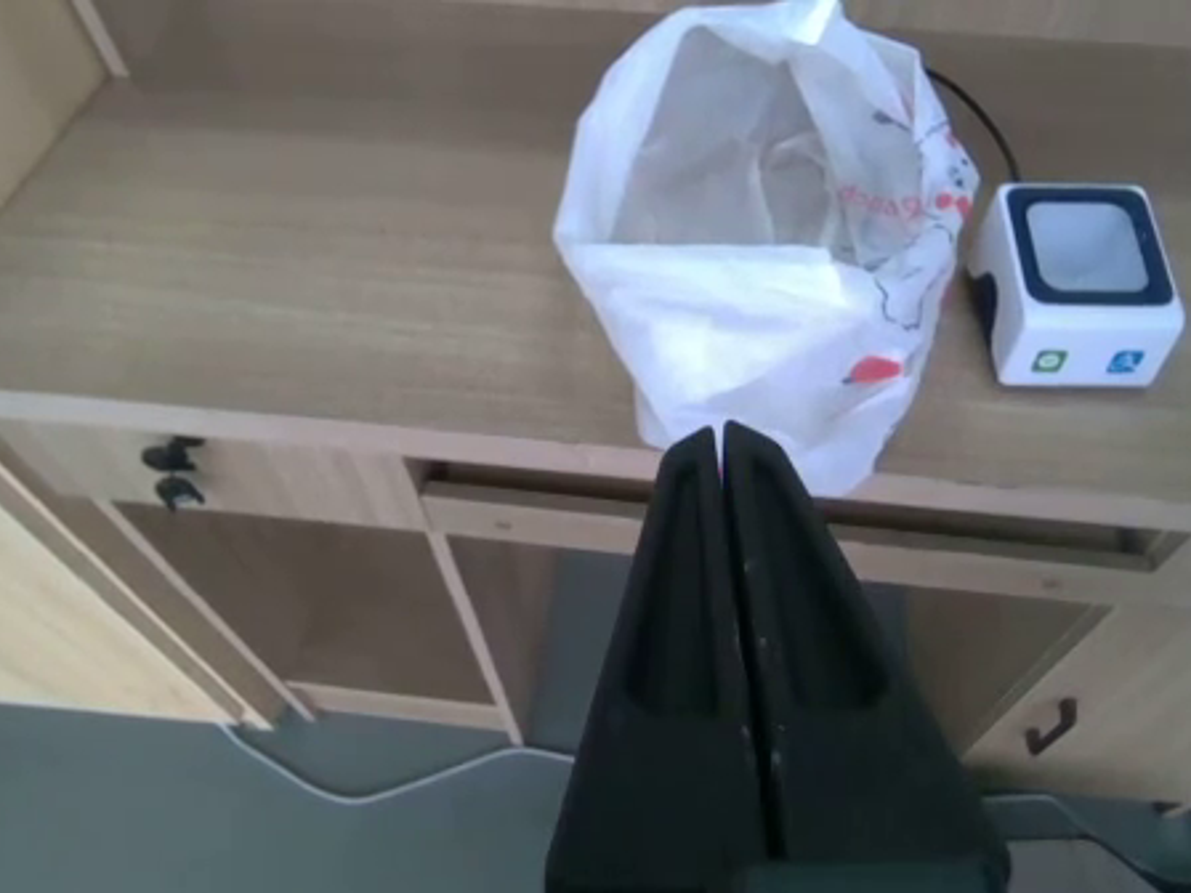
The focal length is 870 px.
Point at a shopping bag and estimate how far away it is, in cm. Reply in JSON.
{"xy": [753, 216], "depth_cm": 53.2}
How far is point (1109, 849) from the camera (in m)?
0.97
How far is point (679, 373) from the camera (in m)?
0.41
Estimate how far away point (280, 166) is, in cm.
59.0
